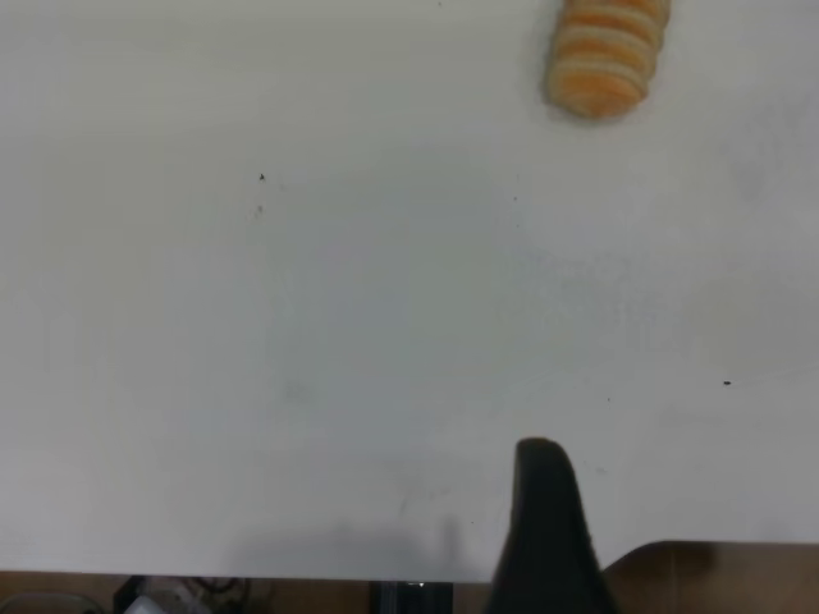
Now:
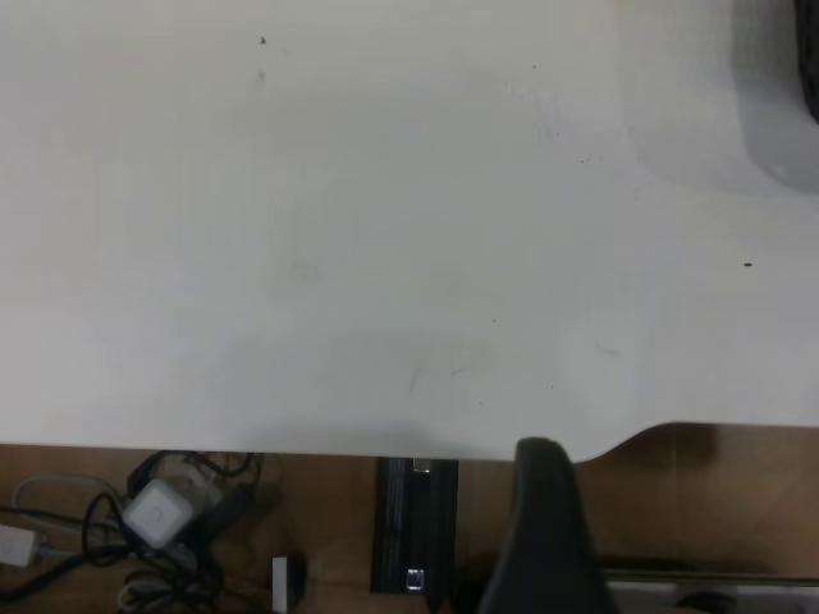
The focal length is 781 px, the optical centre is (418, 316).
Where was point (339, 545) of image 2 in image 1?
out of view
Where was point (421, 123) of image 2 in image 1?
[411, 250]
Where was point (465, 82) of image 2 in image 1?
[451, 213]
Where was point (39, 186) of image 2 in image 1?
[44, 314]
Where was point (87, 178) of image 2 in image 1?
[91, 306]
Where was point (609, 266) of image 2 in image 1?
[593, 385]
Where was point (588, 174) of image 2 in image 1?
[569, 297]
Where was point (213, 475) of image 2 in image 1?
[200, 591]
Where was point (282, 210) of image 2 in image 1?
[277, 334]
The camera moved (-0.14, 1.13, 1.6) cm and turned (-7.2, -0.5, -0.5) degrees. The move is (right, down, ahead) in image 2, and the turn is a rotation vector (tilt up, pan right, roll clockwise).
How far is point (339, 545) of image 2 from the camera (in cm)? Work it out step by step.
Match in image 1: out of view, so can't triangulate
Depth by eye ≈ 121.4 cm
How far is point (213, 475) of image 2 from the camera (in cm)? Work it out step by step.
Match in image 1: (200, 591)
Lens distortion: small
Corrected for the turn = (200, 591) rotated by (7.2, 0.5, 0.5) degrees = (213, 483)
Parallax in y = 483 - 475 = 8 px, too small to triangulate
Depth by eye ≈ 118.8 cm
